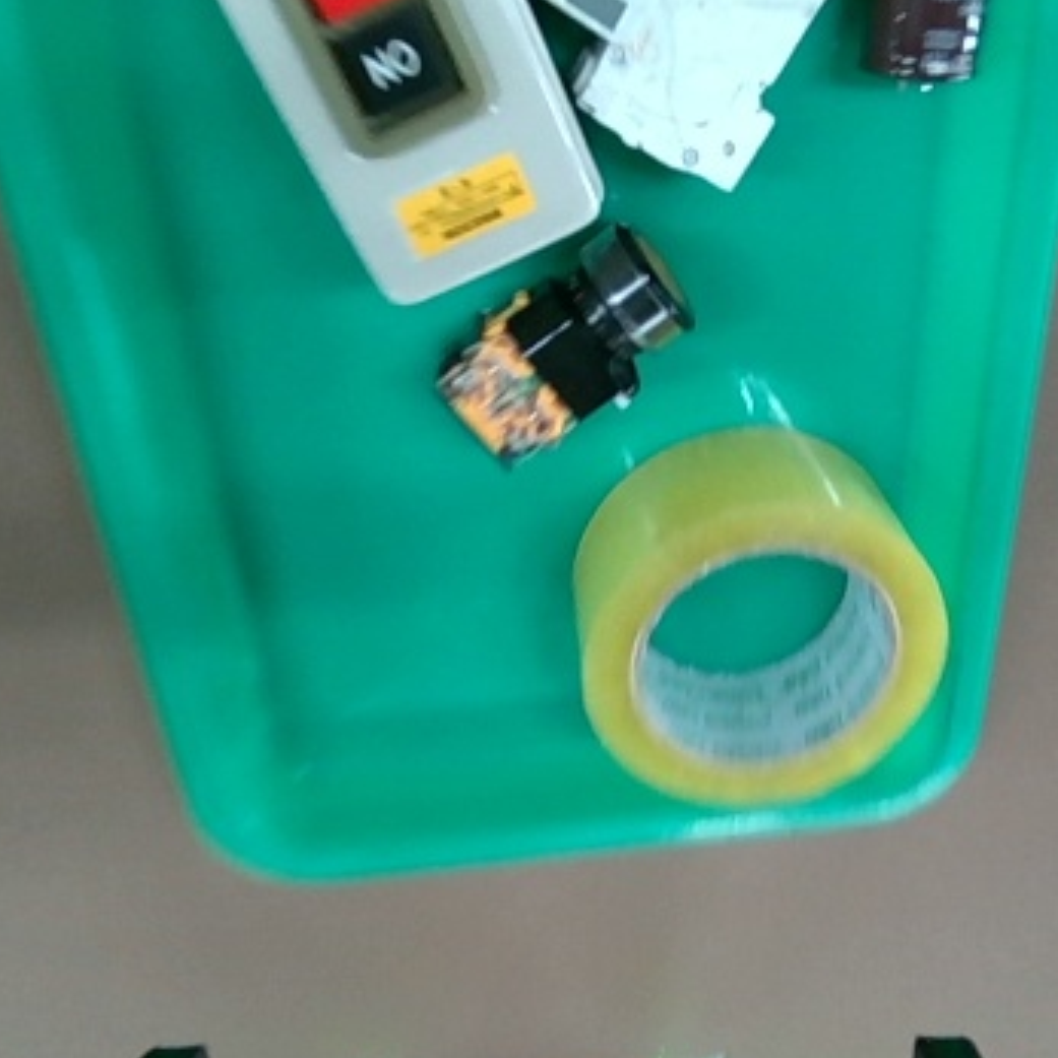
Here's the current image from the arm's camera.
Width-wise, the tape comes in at 11 cm.
